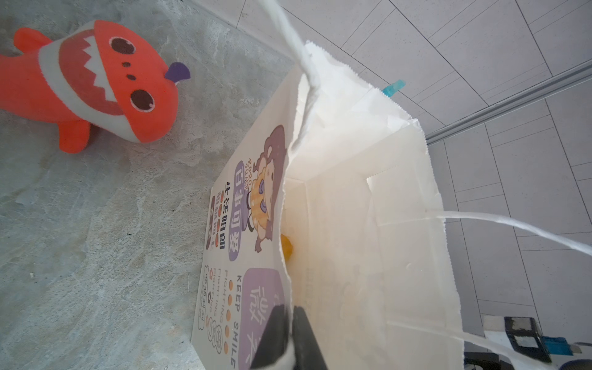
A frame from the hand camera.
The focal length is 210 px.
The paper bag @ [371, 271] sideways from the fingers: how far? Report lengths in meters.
0.082 meters right
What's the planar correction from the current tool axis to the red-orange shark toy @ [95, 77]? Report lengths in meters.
0.196 meters left and 0.093 meters up
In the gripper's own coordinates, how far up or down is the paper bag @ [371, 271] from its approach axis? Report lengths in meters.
0.063 meters down
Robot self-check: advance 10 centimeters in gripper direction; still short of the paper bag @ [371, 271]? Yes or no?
No
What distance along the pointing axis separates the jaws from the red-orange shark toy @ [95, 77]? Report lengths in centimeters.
18.3 centimeters
